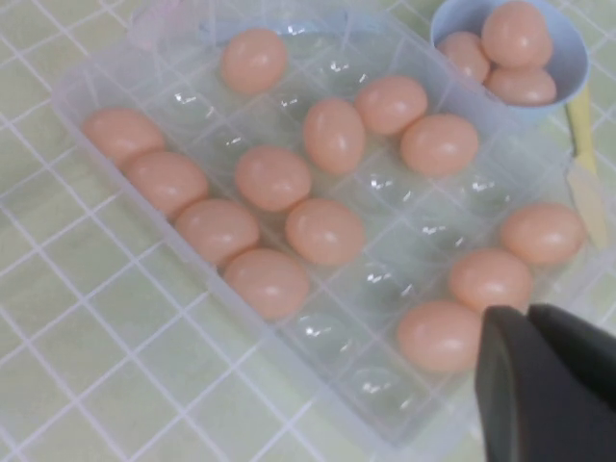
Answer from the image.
- the box at (x=337, y=332) depth estimate: 37 centimetres.
- the spot at pixel (x=594, y=221) depth value: 39 centimetres.
- dist the spot at pixel (x=172, y=366) to the egg at (x=438, y=335): 16 centimetres.
- 3D distance between the box at (x=337, y=332) and the spot at pixel (x=370, y=361): 3 centimetres.
- camera-to-egg at (x=438, y=335) distance: 34 centimetres.
- measured depth of the spot at pixel (x=370, y=361): 36 centimetres.
- the spot at pixel (x=562, y=240) distance from the spot at pixel (x=523, y=236): 2 centimetres.
